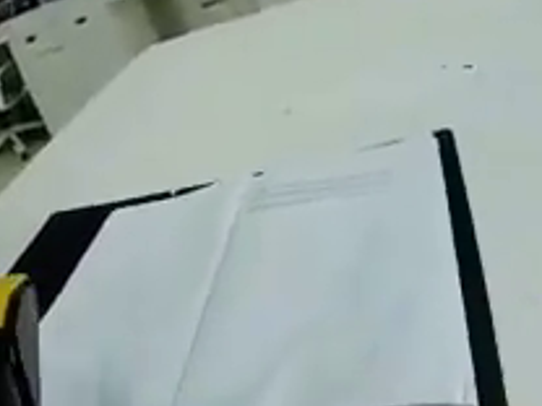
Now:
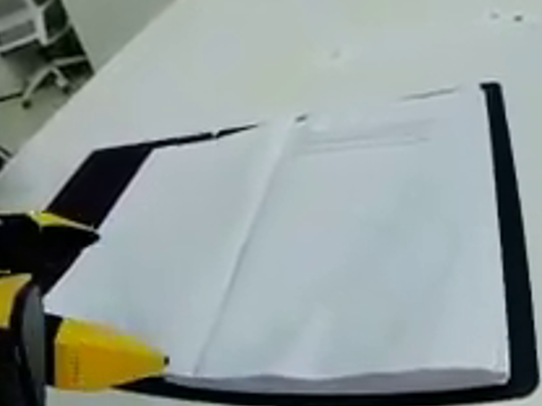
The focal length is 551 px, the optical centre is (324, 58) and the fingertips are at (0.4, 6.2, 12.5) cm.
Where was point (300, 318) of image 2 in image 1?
[268, 365]
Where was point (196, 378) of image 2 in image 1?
out of view
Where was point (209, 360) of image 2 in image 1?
out of view
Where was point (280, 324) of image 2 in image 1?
[248, 372]
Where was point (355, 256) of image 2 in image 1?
[318, 304]
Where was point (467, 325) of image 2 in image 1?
[433, 363]
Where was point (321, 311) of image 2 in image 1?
[289, 357]
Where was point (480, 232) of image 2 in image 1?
[440, 273]
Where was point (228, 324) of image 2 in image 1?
[196, 374]
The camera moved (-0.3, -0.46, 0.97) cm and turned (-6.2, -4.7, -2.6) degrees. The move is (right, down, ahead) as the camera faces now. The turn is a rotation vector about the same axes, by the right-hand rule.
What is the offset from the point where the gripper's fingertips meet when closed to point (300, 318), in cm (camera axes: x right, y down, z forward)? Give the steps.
In image 1: (268, 365)
Lens distortion: too large to triangulate
Depth: about 31.3 cm
Right of the camera: about -1.5 cm
Down from the camera: about 16.1 cm
From the fingertips = (right, down, depth) - fingertips = (-1.5, 16.1, 31.3) - (0.4, 6.2, 12.5) = (-1.9, 9.9, 18.8) cm
Between the fingers? no
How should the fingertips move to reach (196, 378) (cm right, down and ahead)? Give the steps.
In image 1: out of view, so can't triangulate
Depth: about 29.2 cm
Right of the camera: about -7.9 cm
Down from the camera: about 19.8 cm
From the fingertips = (right, down, depth) - fingertips = (-7.9, 19.8, 29.2) - (0.4, 6.2, 12.5) = (-8.3, 13.6, 16.7) cm
Between the fingers? no
